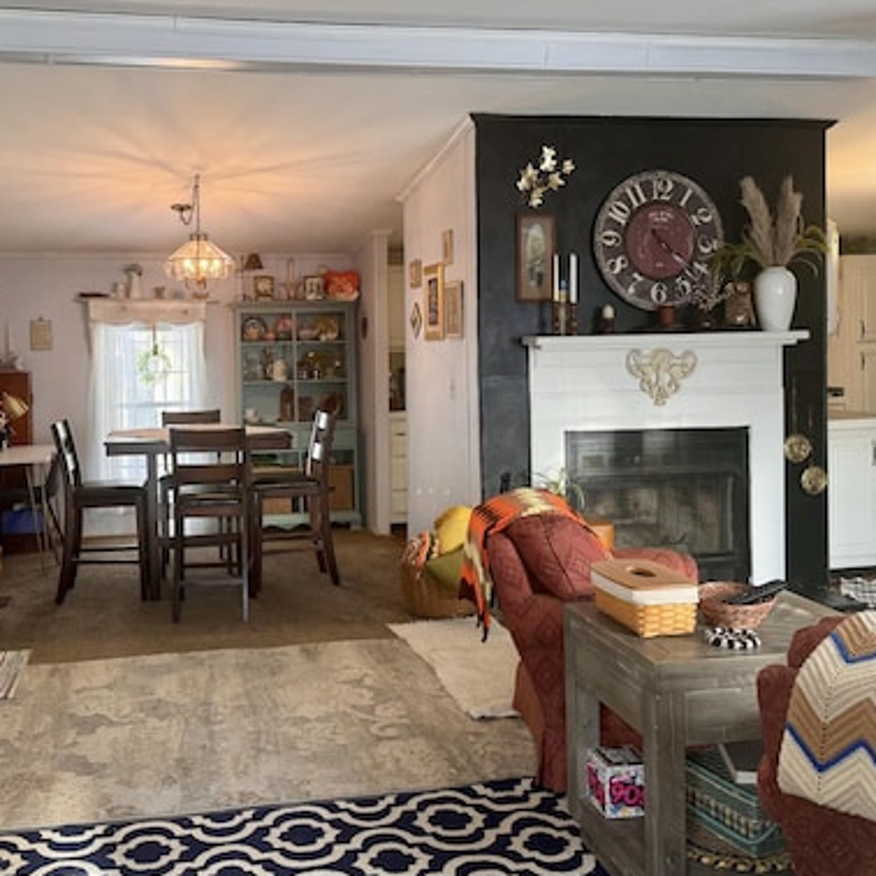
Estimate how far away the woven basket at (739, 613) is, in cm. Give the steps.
Edge pixels: (698, 603), (773, 608)
Actual size ≈ 17.1 cm
Size in pixels = √((773 - 698)² + (608 - 603)²) = 75 px
Focal length ≈ 950 px
Depth = focal length · actual size / size in pixels = 950 · 17.1 / 75 = 216.6 cm
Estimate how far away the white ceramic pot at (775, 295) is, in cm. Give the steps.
Edge pixels: (775, 265), (775, 332)
Actual size ≈ 33.6 cm
Size in pixels = 332 - 265 = 67 px
Depth = focal length · actual size / size in pixels = 950 · 33.6 / 67 = 476.4 cm
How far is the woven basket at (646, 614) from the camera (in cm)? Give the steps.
Edge pixels: (594, 604), (698, 615)
Actual size ≈ 24.1 cm
Size in pixels = √((698 - 594)² + (615 - 604)²) = 105 px
Depth = focal length · actual size / size in pixels = 950 · 24.1 / 105 = 218.0 cm
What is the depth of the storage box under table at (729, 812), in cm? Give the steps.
Edge pixels: (716, 748), (717, 856)
Actual size ≈ 23.6 cm
Size in pixels = √((717 - 716)² + (856 - 748)²) = 108 px
Depth = focal length · actual size / size in pixels = 950 · 23.6 / 108 = 207.6 cm
